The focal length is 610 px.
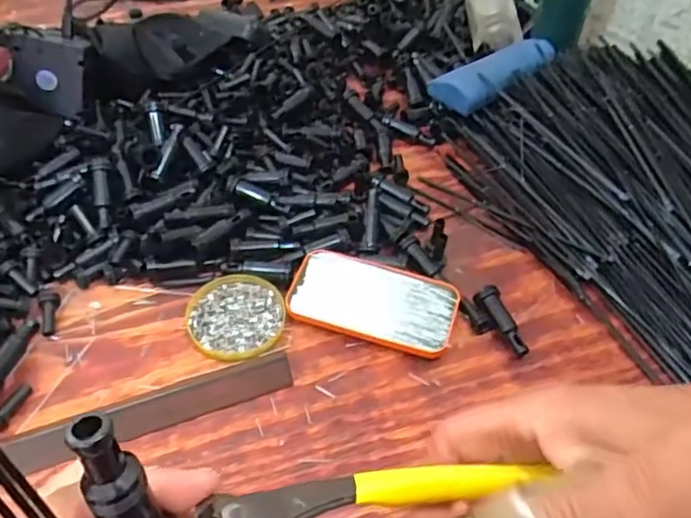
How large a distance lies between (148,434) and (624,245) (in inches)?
18.03

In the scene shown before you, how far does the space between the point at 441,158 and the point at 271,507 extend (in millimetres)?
540

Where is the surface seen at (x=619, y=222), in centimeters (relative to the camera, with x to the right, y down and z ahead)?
(26.7, -3.5, 59.2)

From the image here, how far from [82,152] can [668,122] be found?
610 mm

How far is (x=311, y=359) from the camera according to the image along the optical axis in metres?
0.517

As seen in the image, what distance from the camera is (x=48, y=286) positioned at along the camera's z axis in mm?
549

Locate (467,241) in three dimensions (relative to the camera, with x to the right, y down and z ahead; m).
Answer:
(0.122, -0.017, 0.608)

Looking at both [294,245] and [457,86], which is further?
[457,86]

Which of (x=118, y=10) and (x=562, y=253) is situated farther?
(x=118, y=10)

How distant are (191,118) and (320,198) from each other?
0.180 metres

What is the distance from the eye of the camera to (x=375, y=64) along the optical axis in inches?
31.53

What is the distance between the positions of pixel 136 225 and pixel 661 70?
0.596 metres

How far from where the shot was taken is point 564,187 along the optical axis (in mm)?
628

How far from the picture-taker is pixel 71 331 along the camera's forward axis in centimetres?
52.1

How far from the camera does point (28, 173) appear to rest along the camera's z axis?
0.612m

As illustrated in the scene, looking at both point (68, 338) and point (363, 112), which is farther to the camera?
point (363, 112)

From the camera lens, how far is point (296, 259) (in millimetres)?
567

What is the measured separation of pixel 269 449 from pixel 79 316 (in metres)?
0.212

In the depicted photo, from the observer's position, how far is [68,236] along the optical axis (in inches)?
22.33

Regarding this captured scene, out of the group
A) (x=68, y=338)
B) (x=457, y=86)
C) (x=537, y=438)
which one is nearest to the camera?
(x=537, y=438)

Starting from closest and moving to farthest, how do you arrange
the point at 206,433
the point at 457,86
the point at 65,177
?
the point at 206,433 → the point at 65,177 → the point at 457,86

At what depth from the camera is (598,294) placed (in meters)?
0.566

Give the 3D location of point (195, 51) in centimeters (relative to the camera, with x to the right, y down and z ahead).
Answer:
(-17.6, -24.4, 71.6)
